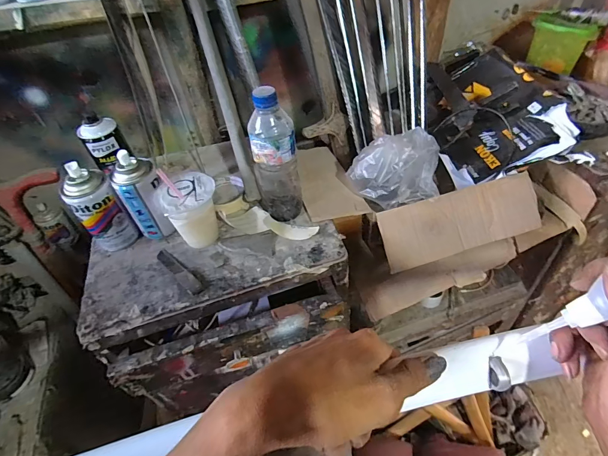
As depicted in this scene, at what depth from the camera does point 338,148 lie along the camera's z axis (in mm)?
731

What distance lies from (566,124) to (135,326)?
822 mm

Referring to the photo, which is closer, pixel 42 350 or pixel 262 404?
pixel 262 404

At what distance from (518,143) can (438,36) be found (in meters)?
0.355

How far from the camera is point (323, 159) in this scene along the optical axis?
73.0 cm

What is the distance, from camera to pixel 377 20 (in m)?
0.642

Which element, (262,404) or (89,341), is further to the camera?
(89,341)

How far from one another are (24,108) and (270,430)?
3.039 feet

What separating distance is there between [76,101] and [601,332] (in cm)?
96.1

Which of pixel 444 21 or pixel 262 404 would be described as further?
pixel 444 21

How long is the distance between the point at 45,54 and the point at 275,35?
0.472m

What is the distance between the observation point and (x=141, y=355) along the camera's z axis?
538 mm

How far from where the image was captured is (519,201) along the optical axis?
65.1 centimetres

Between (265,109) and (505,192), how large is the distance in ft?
1.570

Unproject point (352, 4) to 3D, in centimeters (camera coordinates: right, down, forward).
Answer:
(9.0, -41.2, 62.3)

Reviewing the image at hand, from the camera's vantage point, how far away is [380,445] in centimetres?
106.1

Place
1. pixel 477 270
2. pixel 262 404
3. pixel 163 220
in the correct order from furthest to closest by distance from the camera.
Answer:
pixel 477 270, pixel 163 220, pixel 262 404

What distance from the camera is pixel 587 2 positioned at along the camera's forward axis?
2.836 feet

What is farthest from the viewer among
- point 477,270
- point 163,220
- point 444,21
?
point 444,21

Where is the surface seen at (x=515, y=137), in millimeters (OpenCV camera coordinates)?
(429, -184, 677)

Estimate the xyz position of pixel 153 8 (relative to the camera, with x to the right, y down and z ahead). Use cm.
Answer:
(-26.5, -39.1, 62.6)

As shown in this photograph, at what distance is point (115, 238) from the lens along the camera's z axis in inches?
23.13

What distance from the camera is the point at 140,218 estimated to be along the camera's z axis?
1.908 ft
